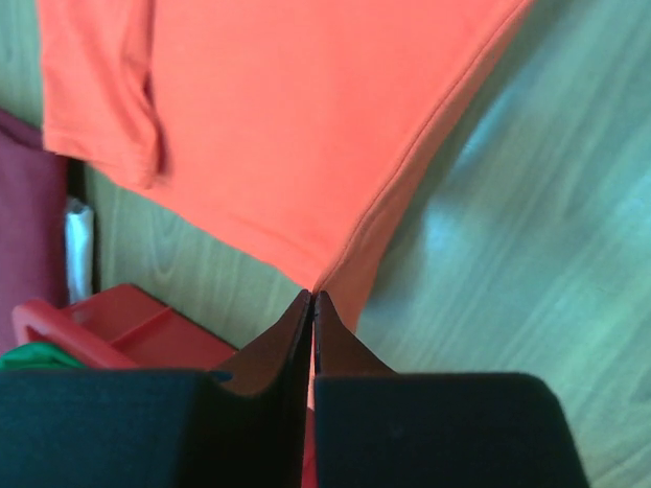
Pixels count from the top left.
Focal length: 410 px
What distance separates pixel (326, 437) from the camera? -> about 3.0 cm
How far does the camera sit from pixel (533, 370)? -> about 19.9 cm
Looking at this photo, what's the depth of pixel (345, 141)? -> about 20.2 cm
